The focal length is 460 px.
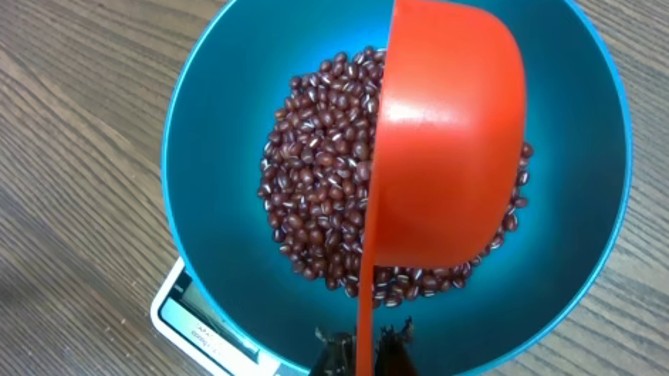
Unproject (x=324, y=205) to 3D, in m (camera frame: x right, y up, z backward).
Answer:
(-0.004, -0.008, -0.208)

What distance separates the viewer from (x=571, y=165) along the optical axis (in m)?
0.176

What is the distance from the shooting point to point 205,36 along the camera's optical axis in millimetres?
179

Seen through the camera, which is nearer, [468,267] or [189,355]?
[468,267]

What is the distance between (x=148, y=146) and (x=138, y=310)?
0.099 metres

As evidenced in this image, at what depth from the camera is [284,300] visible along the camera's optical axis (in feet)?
0.640

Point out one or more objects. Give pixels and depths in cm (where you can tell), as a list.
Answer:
- beans (316, 192): 21.2 cm
- red scoop (443, 136)
- blue bowl (210, 122): 19.5 cm

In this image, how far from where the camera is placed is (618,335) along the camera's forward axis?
226mm

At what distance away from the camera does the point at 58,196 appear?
0.997 feet

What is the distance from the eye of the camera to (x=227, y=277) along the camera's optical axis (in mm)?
180

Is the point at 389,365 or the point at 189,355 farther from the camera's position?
the point at 189,355

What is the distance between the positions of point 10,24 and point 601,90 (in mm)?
367

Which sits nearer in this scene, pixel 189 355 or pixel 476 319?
pixel 476 319

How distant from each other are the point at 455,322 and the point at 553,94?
0.337 ft

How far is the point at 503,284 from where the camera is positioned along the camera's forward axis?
0.189 m

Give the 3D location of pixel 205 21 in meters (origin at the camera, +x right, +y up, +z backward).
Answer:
(-0.082, 0.106, -0.302)

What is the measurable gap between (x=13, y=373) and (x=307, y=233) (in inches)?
8.52

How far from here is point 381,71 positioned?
0.711ft
